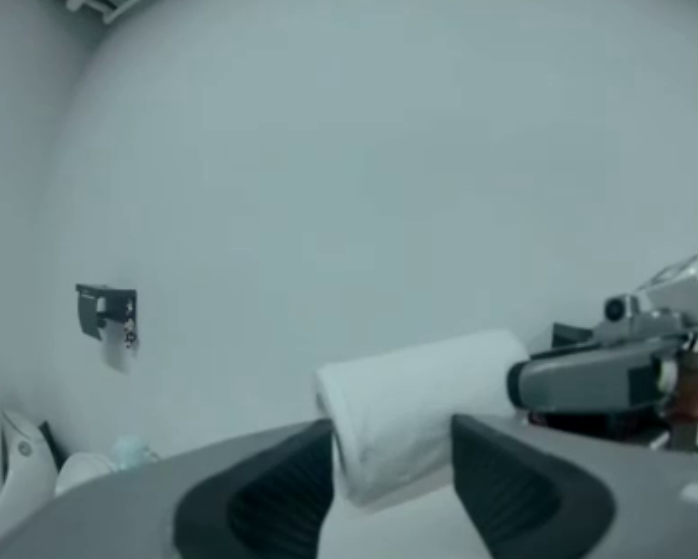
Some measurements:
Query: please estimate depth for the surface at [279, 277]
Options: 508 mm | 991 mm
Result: 508 mm
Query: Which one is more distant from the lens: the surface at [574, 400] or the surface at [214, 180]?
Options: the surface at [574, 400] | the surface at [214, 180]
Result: the surface at [214, 180]
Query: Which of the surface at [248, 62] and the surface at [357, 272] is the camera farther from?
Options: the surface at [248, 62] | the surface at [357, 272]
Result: the surface at [248, 62]
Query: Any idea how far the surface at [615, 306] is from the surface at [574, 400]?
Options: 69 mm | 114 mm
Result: 114 mm
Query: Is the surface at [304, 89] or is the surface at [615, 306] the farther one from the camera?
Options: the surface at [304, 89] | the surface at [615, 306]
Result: the surface at [304, 89]
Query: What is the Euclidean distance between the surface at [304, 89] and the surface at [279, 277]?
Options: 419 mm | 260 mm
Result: 419 mm
